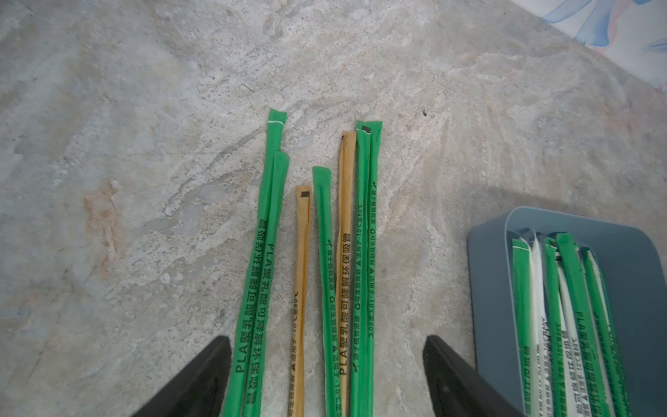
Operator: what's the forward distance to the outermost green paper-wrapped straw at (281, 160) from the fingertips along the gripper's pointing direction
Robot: 14.1 centimeters
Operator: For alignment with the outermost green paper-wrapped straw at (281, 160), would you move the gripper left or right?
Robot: Left
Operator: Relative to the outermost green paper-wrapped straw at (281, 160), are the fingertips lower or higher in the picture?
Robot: Lower
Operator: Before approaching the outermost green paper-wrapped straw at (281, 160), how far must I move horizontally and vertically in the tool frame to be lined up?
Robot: 4.3 centimeters to the left / 3.2 centimeters up
